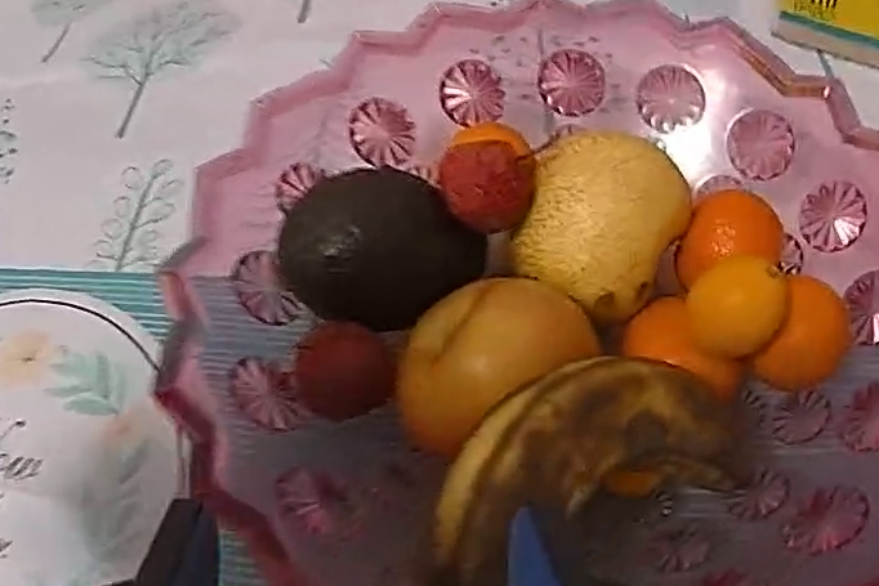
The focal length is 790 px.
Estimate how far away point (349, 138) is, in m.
0.31
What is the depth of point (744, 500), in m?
0.23
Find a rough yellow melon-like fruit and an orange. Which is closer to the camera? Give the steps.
Rough yellow melon-like fruit: at (599, 226), depth ≈ 25.0 cm
Orange: at (813, 336), depth ≈ 22.6 cm
Compare the depths: 22.6 < 25.0
Answer: orange
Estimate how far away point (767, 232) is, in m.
0.25
